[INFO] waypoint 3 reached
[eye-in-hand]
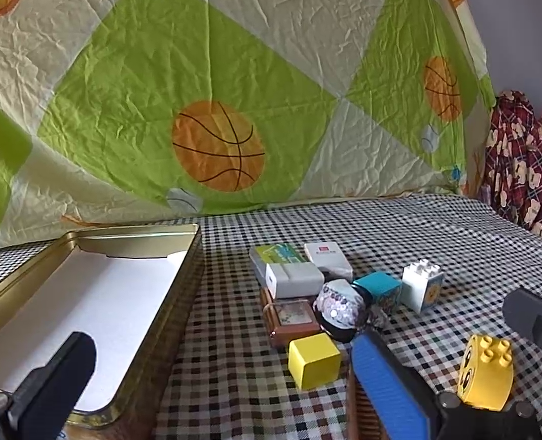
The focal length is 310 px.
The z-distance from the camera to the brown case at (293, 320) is 0.24 m.
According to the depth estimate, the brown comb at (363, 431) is 0.14 m from the camera.
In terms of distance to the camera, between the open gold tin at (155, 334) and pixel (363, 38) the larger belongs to pixel (363, 38).
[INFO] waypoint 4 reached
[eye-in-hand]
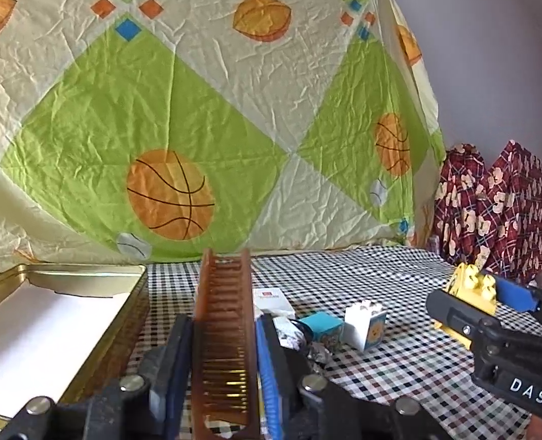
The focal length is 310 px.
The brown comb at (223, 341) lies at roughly 0.11 m from the camera.
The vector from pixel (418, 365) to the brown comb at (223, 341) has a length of 0.23 m.
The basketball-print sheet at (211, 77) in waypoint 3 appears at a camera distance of 0.47 m.
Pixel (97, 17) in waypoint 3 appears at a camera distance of 0.37 m.
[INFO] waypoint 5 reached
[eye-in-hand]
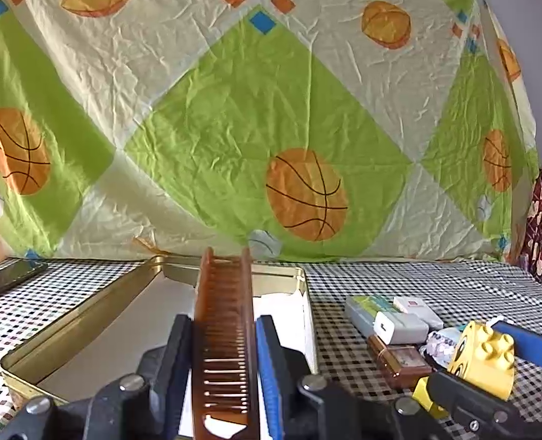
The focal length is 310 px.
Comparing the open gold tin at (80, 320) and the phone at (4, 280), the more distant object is the phone.
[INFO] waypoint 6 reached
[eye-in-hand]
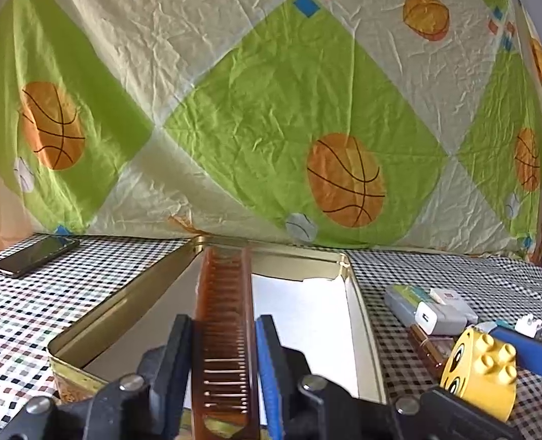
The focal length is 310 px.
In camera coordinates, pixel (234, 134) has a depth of 0.48 m.
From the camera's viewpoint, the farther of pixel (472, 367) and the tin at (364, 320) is the tin at (364, 320).
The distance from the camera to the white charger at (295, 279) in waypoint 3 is 0.27 m.
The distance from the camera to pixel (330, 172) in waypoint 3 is 0.59 m.
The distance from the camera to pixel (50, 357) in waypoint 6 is 0.13 m.
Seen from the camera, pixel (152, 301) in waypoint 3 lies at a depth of 0.29 m.
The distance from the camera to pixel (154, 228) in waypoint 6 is 0.51 m.
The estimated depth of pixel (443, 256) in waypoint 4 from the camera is 0.82 m.
